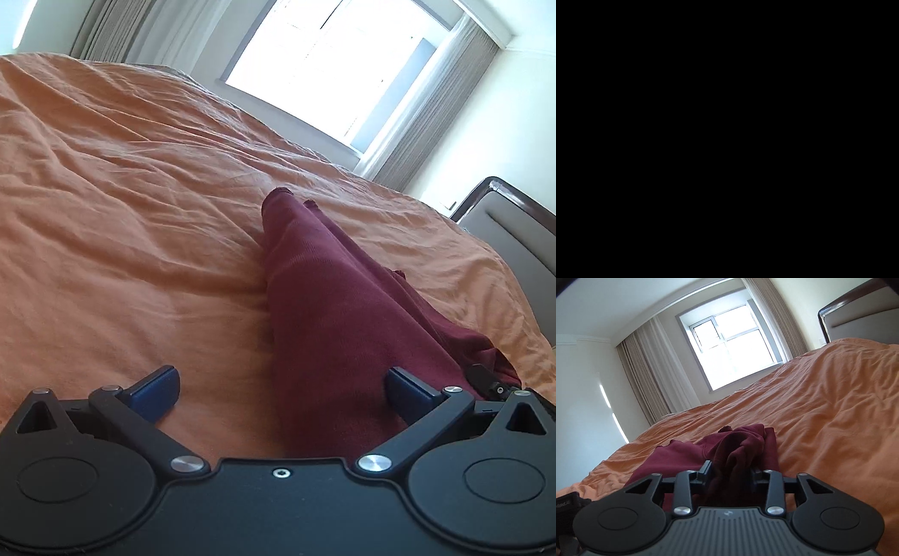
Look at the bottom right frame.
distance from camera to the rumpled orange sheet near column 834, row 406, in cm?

Roughly 27.0 cm.

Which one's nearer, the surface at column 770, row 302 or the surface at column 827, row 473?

The surface at column 827, row 473, by the look of it.

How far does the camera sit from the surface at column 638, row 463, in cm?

The depth is 50.9 cm.

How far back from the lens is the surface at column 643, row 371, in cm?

It's roughly 258.8 cm from the lens.

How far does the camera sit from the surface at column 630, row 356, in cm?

248.2 cm, roughly.

